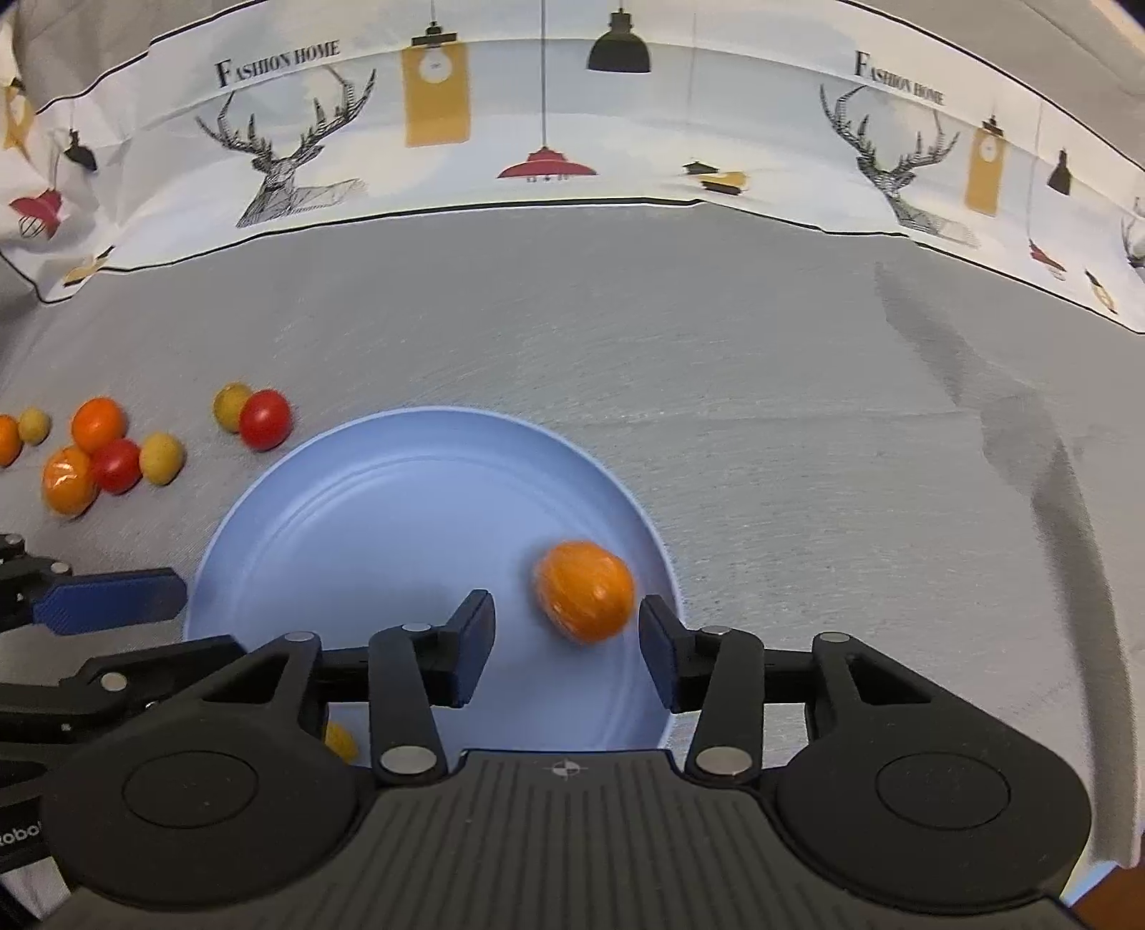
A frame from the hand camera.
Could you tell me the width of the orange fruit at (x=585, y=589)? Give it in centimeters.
4.0 cm
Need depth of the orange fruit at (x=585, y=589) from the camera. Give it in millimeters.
190 mm
